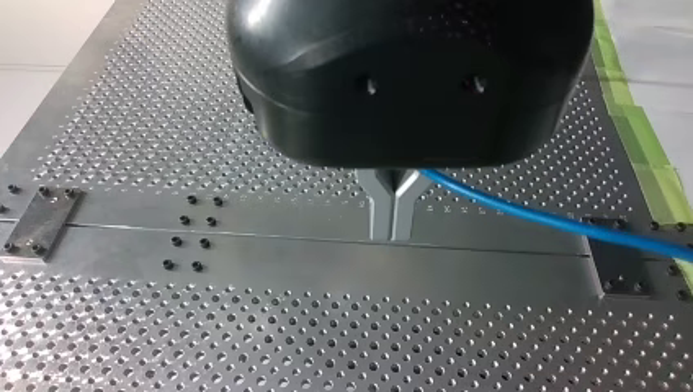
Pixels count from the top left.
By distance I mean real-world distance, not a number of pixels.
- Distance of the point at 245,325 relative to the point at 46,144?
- 15.0 in
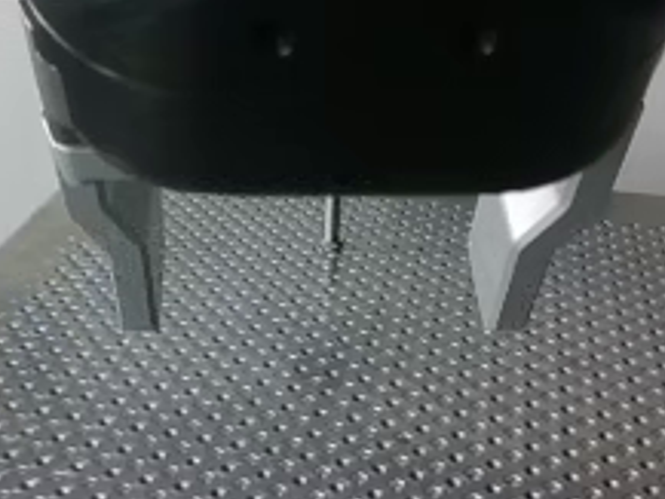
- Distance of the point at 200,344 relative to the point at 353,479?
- 6.1 in
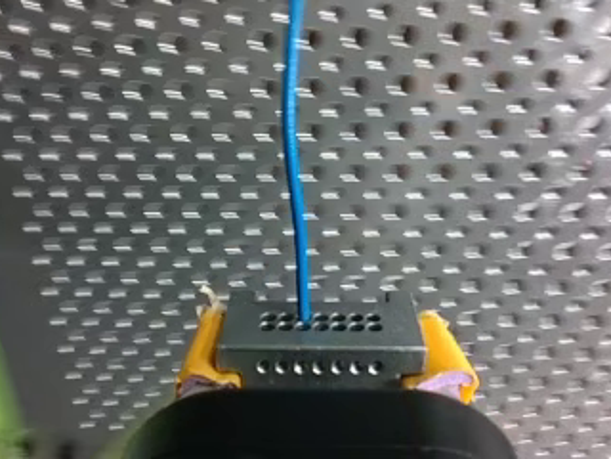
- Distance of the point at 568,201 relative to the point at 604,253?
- 1.3 in
